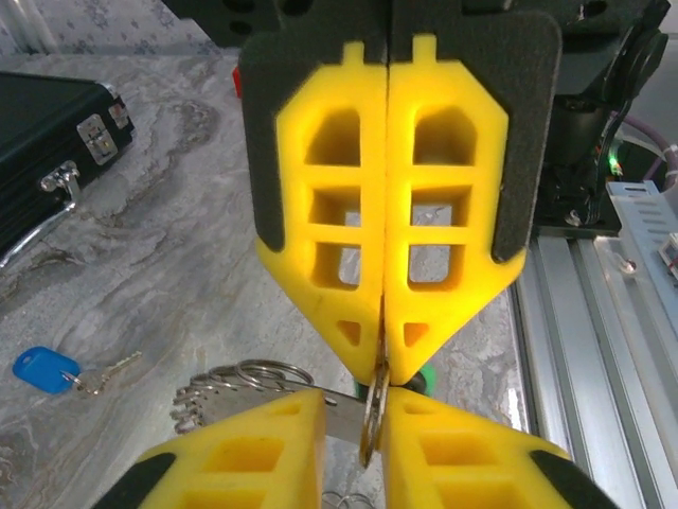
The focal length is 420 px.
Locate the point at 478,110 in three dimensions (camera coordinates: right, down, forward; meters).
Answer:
(0.022, -0.024, 0.068)

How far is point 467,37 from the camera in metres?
0.065

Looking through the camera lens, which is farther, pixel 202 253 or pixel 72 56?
pixel 72 56

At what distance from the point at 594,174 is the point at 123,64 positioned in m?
0.614

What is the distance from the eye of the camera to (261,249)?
0.082 metres

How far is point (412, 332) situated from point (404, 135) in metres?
0.039

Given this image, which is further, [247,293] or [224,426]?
[247,293]

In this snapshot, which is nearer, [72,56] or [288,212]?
[288,212]

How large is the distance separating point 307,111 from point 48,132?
1.202 feet

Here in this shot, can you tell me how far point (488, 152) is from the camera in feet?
0.227

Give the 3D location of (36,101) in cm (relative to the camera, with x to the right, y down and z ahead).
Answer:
(-27.9, -13.9, 37.2)

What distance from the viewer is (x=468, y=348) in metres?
0.260

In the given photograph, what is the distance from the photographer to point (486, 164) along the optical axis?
7.0 centimetres

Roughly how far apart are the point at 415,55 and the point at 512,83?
0.052ft

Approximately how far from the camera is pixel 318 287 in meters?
0.082

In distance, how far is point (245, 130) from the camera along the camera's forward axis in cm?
7.5

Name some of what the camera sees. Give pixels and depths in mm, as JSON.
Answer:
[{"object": "blue key", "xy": [42, 369], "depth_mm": 258}]

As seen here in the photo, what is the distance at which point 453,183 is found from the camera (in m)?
0.072
